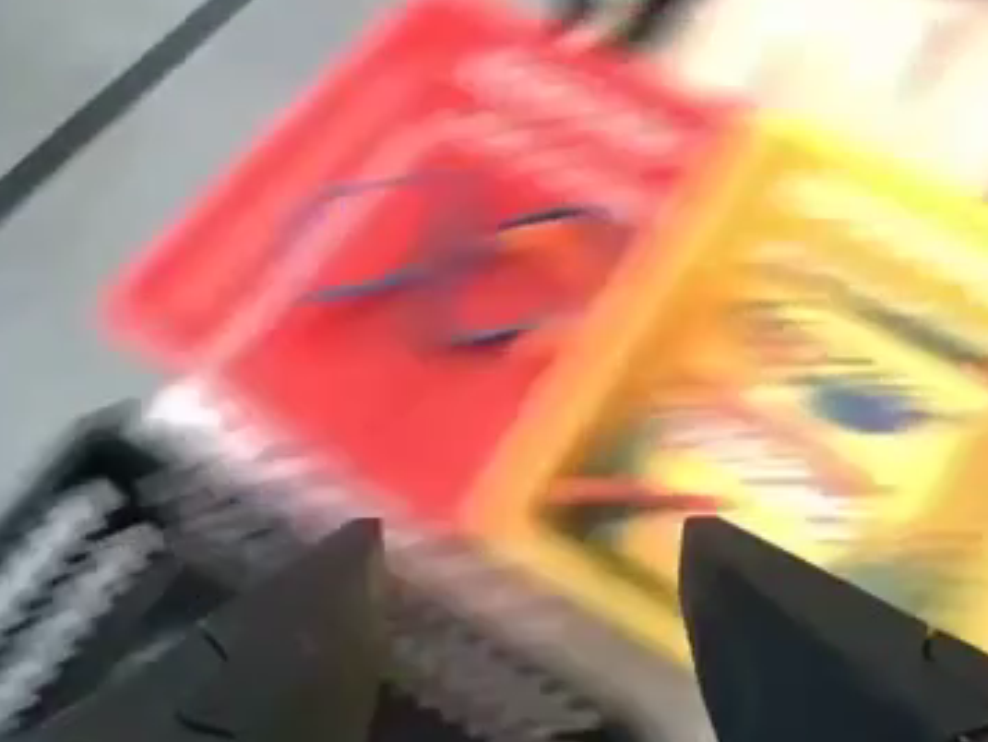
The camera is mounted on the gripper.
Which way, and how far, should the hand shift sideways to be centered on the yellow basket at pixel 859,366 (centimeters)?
About 9.6 cm to the right, I think.
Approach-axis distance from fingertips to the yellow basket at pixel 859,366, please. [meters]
Looks like 0.129 m.
